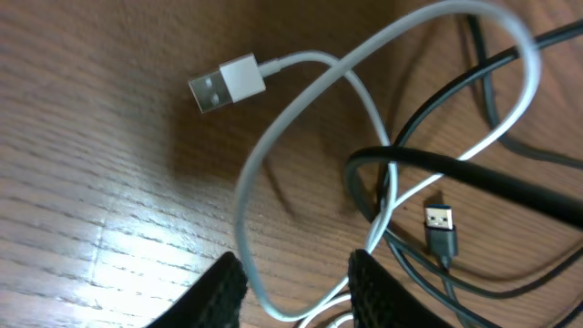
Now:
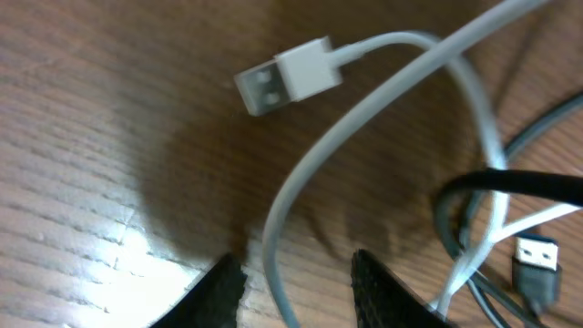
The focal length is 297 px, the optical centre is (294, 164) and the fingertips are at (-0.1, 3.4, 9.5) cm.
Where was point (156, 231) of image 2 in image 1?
[133, 214]
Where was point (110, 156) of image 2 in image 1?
[94, 155]
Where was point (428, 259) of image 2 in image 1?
[356, 228]
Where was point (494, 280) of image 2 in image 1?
[413, 244]
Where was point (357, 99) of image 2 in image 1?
[285, 105]
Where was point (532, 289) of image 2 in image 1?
[440, 248]
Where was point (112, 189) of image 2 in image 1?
[96, 182]
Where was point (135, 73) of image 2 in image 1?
[111, 88]
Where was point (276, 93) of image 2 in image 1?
[218, 96]
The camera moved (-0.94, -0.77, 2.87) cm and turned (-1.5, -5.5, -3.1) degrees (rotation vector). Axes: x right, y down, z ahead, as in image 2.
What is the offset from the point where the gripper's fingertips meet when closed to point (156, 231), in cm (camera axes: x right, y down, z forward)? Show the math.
Same point in image 1: (133, 214)
Lens distortion: small
Without the rotation = (133, 214) rotated by (1.5, 5.5, 3.1) degrees = (167, 196)
Disparity in y = 196 - 231 = -35 px
Pixels from centre = 196 - 164 = 32 px
Depth = (focal length * move down - pixels from centre * move ahead) / disparity = (297 * (-0.77) - 32 * 2.87) / (-35) = (-228.69 - 91.84) / (-35) = -320.53 / (-35) = 9.2 cm
Right of the camera = (x - centre x) * depth / focal length = (156 - 294) * 9.2 / 297 = -4.3 cm
Down from the camera = (y - centre y) * depth / focal length = (231 - 164) * 9.2 / 297 = 2.1 cm
Offset = (right, down, depth) - fingertips = (-4.3, 2.1, 9.2) - (-0.1, 3.4, 9.5) = (-4.2, -1.3, -0.3) cm
Would the fingertips close on that exact spot? maybe
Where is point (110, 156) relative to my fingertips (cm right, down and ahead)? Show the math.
Same point in image 1: (94, 155)
Lens distortion: small, but there's too little parallax to triangulate reliably
Depth by eye: about 8.2 cm
Right of the camera = (x - centre x) * depth / focal length = (110 - 294) * 8.2 / 297 = -5.1 cm
Down from the camera = (y - centre y) * depth / focal length = (156 - 164) * 8.2 / 297 = -0.2 cm
Offset = (right, down, depth) - fingertips = (-5.1, -0.2, 8.2) - (-0.1, 3.4, 9.5) = (-5.0, -3.6, -1.3) cm
Would the fingertips close on that exact spot? no
